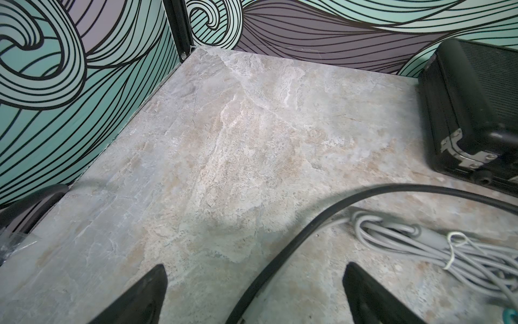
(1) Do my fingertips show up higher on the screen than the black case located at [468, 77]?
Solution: No.
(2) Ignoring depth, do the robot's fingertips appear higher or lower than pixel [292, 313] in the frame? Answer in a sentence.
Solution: In the frame, the robot's fingertips appear higher than pixel [292, 313].
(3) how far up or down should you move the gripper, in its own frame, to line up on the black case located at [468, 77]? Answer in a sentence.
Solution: In the end effector's frame, the vertical correction needed to align with the black case located at [468, 77] is 0.079m up.
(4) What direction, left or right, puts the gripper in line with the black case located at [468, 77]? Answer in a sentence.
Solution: In this image, the black case located at [468, 77] sits on the gripper's right.
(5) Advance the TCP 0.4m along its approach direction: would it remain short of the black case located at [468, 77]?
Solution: No.
